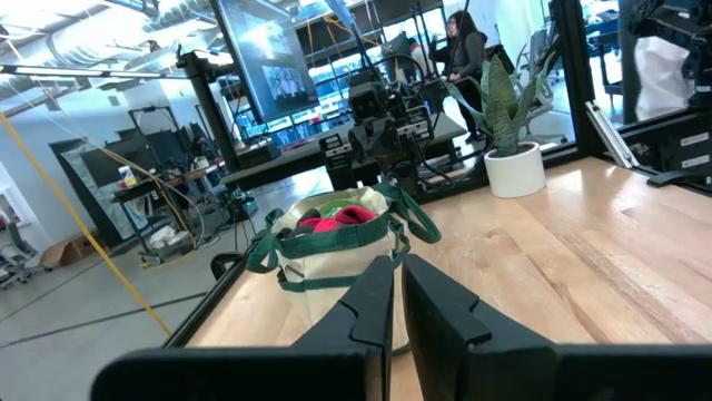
farther from camera (the point at x=553, y=330 vs the point at x=60, y=39):
The point at x=60, y=39
the point at x=444, y=245 z distance from camera:
551 millimeters
the point at x=203, y=248 observed depth:
4217 millimeters
farther from lens, the point at x=328, y=316 or the point at x=555, y=157:
The point at x=555, y=157
distance between the point at x=555, y=157 and the point at x=60, y=39:
5639 millimeters
straight-line distance the point at x=328, y=316 to the point at x=117, y=91:
6309 millimeters
depth reading for the point at x=117, y=91:
5096 millimeters
3D distance between the point at x=203, y=248 and the point at x=553, y=330:
4399 millimeters
